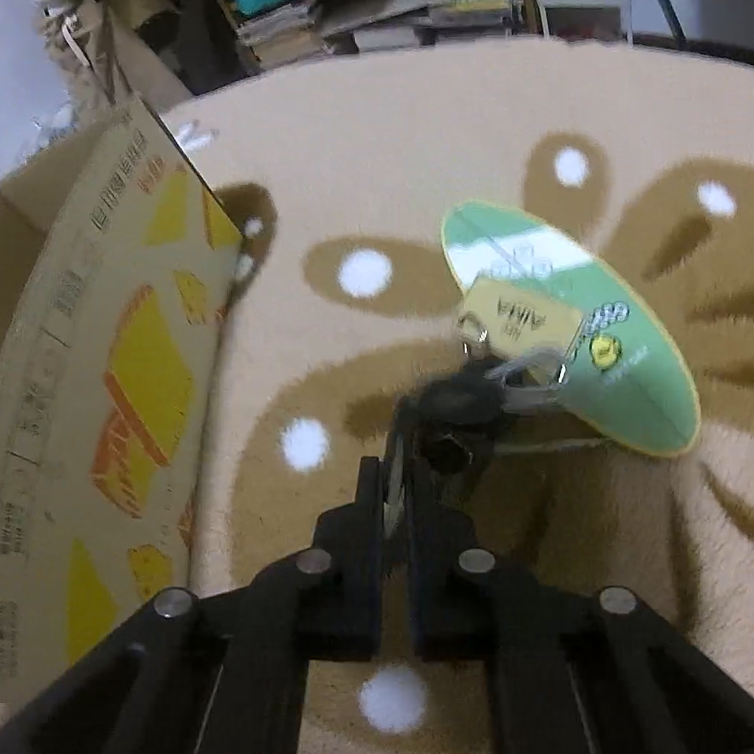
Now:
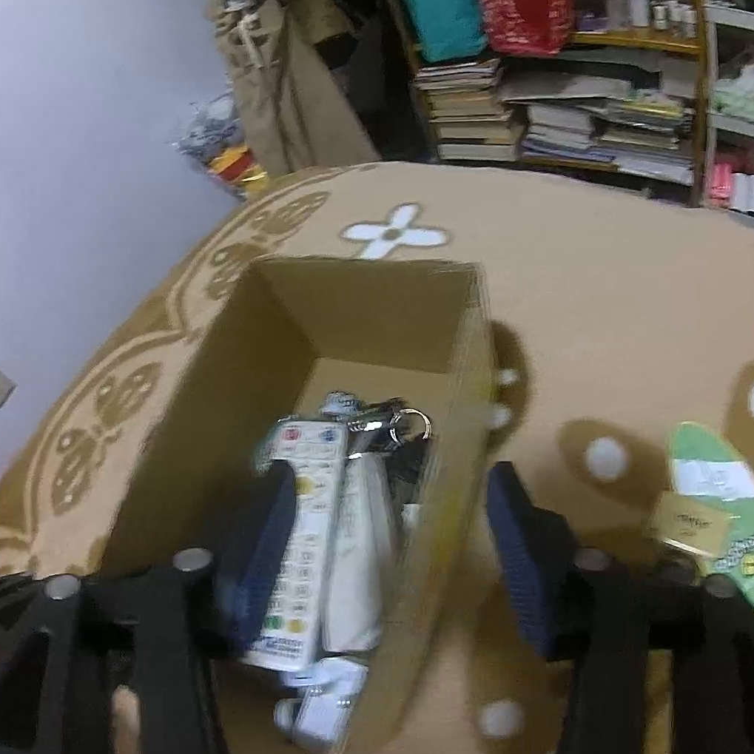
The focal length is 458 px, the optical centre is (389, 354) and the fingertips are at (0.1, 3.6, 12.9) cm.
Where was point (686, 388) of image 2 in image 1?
[463, 179]
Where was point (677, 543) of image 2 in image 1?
[499, 346]
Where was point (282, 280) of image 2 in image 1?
[19, 194]
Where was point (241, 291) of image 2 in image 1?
out of view
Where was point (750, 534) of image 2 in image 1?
[590, 312]
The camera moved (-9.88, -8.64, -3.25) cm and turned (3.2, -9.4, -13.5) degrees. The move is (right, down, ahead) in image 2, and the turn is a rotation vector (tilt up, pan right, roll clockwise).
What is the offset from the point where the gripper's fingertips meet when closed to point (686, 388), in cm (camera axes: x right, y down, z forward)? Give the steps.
Same point in image 1: (463, 179)
Lens distortion: too large to triangulate
Depth by eye ≈ 25.0 cm
Right of the camera ≈ 19.2 cm
Down from the camera ≈ 2.2 cm
From the fingertips = (right, down, depth) − fingertips = (19.2, 2.2, 25.0) − (0.1, 3.6, 12.9) = (19.1, -1.4, 12.1) cm
Is that point where the fingertips would close? no
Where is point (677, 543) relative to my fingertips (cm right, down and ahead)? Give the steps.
Same point in image 1: (499, 346)
Lens distortion: too large to triangulate
Depth by eye ≈ 19.4 cm
Right of the camera ≈ 15.4 cm
Down from the camera ≈ 10.1 cm
From the fingertips = (right, down, depth) − fingertips = (15.4, 10.1, 19.4) − (0.1, 3.6, 12.9) = (15.3, 6.5, 6.5) cm
Is that point where the fingertips would close? no
